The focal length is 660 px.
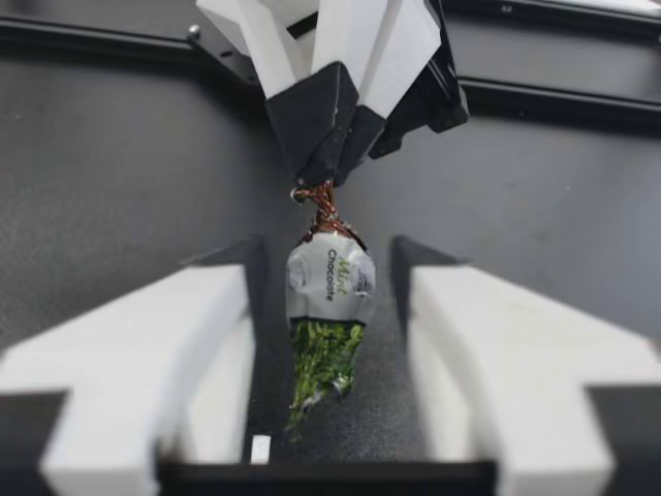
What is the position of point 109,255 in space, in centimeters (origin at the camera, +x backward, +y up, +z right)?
(-42.2, 0.1, -13.9)

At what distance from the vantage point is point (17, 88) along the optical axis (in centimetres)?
51.5

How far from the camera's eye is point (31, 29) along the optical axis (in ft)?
1.788

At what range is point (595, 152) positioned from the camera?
57.0 centimetres

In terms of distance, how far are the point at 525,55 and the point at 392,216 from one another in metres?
0.289

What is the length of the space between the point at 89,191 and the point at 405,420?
263 millimetres

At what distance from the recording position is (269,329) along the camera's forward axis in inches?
15.84

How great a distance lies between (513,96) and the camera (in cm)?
59.5

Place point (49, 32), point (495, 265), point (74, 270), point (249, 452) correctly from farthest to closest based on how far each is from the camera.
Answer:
point (49, 32)
point (495, 265)
point (74, 270)
point (249, 452)

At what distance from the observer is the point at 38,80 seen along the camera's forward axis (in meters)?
0.525

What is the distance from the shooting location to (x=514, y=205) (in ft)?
1.671

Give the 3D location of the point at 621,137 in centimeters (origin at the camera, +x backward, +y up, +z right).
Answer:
(-58.9, 10.8, 26.4)

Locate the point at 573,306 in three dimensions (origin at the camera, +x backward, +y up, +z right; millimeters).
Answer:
(-451, -33, 169)

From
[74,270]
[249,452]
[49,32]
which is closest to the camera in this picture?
[249,452]

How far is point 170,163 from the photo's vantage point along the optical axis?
1.586 feet

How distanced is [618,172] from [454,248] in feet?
0.624

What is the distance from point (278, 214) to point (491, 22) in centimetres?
37.5

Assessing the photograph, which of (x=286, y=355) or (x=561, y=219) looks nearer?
(x=286, y=355)

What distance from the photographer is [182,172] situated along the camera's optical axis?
0.479 meters

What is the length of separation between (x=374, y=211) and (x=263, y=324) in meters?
0.131

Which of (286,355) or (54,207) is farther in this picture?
(54,207)

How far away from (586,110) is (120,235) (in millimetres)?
429
